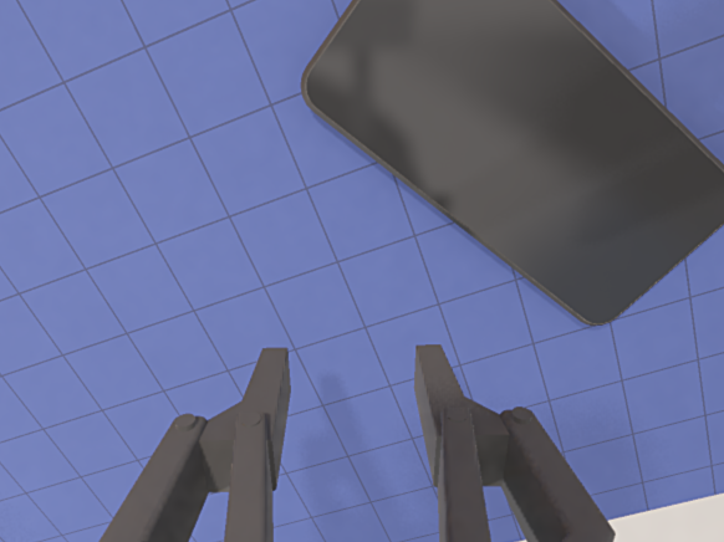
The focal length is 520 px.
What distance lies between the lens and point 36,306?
0.665 ft

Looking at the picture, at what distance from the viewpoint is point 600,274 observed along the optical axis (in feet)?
0.618

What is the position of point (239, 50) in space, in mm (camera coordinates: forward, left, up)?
(164, 39, 70)

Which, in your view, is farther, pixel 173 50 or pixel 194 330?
pixel 194 330

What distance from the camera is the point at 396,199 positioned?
0.607ft

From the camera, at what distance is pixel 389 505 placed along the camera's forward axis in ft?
0.814

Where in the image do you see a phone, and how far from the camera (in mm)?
(520, 131), 167 mm

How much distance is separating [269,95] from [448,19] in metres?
0.060

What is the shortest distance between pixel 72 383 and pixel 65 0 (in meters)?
0.147

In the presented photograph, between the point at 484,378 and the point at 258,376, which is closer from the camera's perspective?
the point at 258,376

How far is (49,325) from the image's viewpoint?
206 mm

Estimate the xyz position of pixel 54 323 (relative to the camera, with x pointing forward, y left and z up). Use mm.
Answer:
(206, 122, -21)

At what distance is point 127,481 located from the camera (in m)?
0.242

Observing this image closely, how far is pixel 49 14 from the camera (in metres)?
0.159

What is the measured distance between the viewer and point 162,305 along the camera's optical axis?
20.3 cm

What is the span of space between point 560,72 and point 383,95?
0.054 meters

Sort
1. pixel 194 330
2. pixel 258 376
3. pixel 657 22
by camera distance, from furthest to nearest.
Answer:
pixel 194 330 > pixel 657 22 > pixel 258 376

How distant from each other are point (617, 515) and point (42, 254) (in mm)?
275
